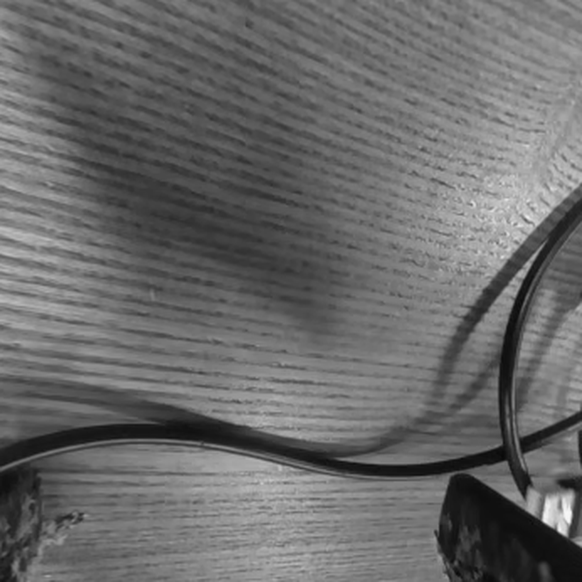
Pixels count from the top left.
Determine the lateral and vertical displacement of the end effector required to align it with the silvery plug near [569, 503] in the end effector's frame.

Needs 9.7 centimeters to the right and 5.2 centimeters down to point at the silvery plug near [569, 503].

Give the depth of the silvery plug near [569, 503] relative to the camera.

I'd estimate 16.1 centimeters.

